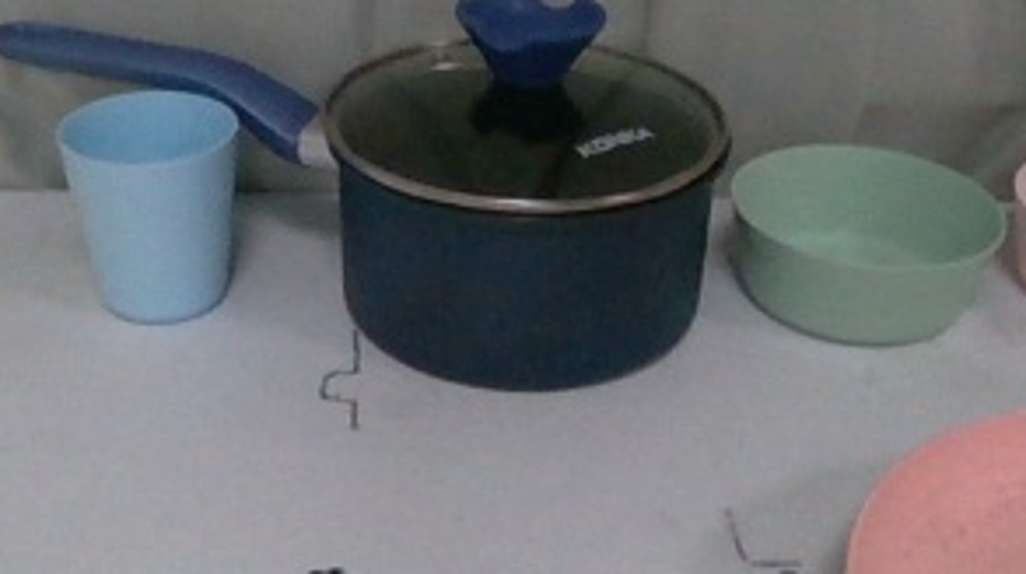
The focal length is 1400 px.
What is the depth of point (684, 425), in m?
0.555
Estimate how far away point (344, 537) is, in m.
0.497
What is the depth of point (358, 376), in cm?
58.4
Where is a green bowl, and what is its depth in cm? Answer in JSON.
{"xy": [877, 278], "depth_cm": 58.3}
